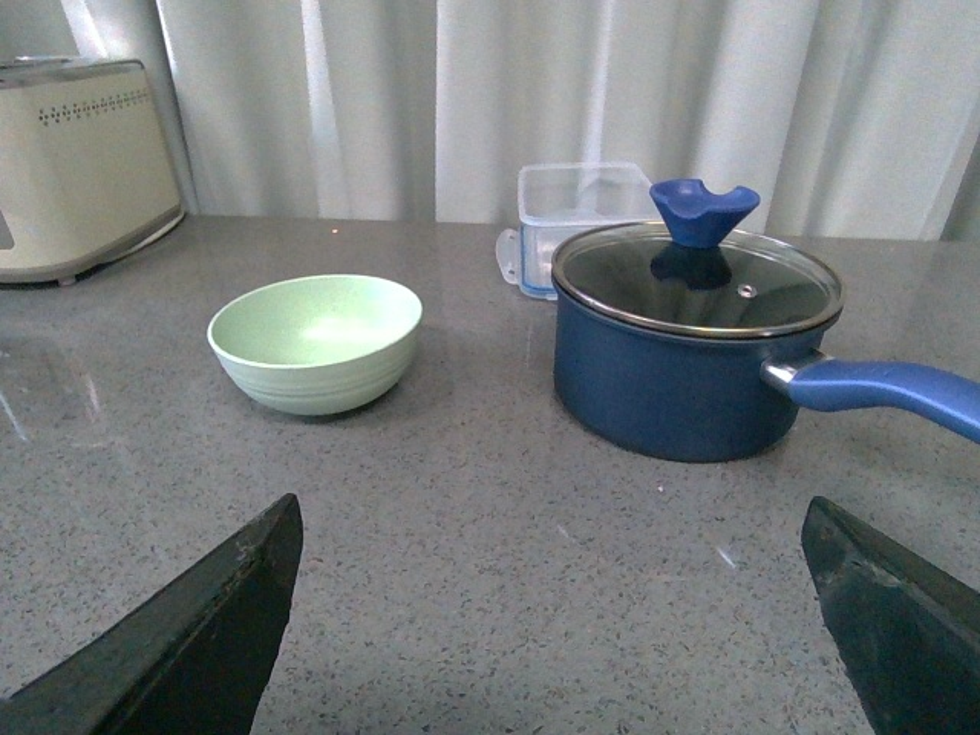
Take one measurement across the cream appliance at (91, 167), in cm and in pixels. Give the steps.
True size ≈ 19.7 cm
Endpoints: (91, 60), (91, 267)
Size in pixels = 267 − 60 = 207 px
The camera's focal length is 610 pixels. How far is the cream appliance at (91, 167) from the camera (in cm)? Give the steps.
Distance from the camera = focal length × true size ÷ size in pixels = 610 × 19.7 ÷ 207 = 58.1 cm
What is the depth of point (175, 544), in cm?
29.4
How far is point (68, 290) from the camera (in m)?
0.568
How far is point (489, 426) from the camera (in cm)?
37.9
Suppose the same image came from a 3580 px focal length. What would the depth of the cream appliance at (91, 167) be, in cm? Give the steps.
Distance from the camera = focal length × true size ÷ size in pixels = 3580 × 19.7 ÷ 207 = 340.7 cm
